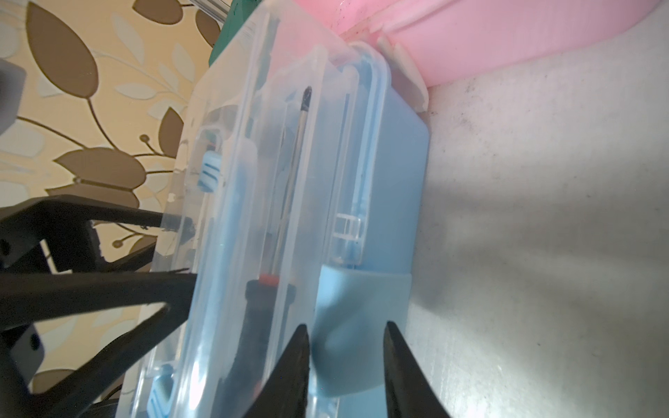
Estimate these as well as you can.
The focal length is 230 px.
### Work out whether the surface at (432, 48) or the surface at (336, 232) is the more distant one.
The surface at (432, 48) is the more distant one.

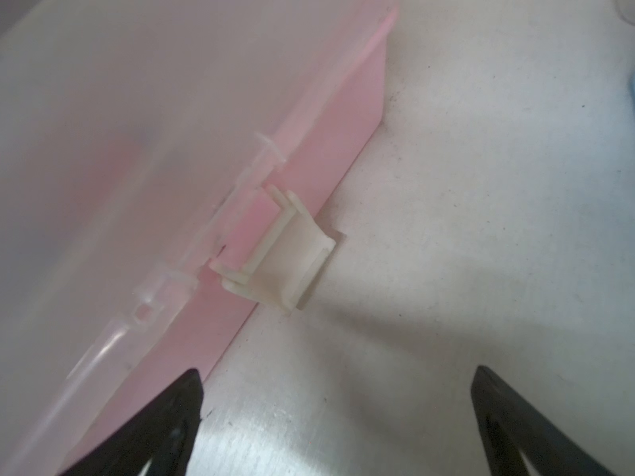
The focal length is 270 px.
### Work out whether the surface at (441, 331) or the surface at (365, 223) is the more distant one.
The surface at (365, 223) is the more distant one.

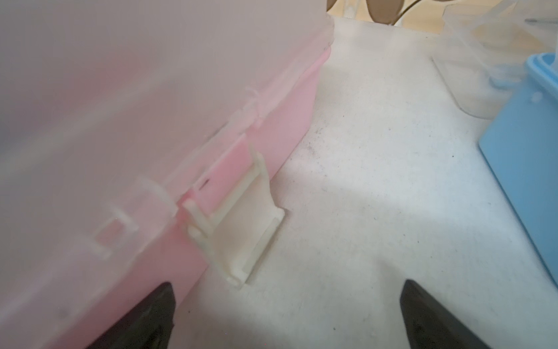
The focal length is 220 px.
### Work out whether the surface at (370, 167) or the surface at (282, 240) is the more distant one.
The surface at (370, 167) is the more distant one.

